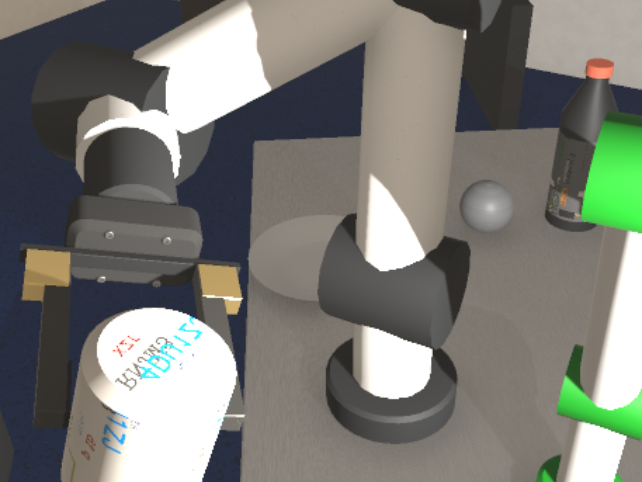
> What is the distance between the camera and the ball at column 486, row 205, in millimeters? Reply in plain English.
In camera coordinates, the ball at column 486, row 205 has a depth of 958 mm.
> Which sits further from the lens, the bottle at column 579, row 146 or the point at column 429, row 197? Reply in plain English.
Between the point at column 429, row 197 and the bottle at column 579, row 146, the greater distance from the camera belongs to the bottle at column 579, row 146.
> Could you check which is nearer to the camera, the point at column 462, row 173 or the jar at column 143, row 425? Reply in plain English.
In this photo, of the point at column 462, row 173 and the jar at column 143, row 425, the one closer to the camera is the jar at column 143, row 425.
> Depth reading at the point at column 292, row 283, in millimeters? Reply in plain English.
From the viewpoint of this photo, the point at column 292, row 283 is 914 mm away.
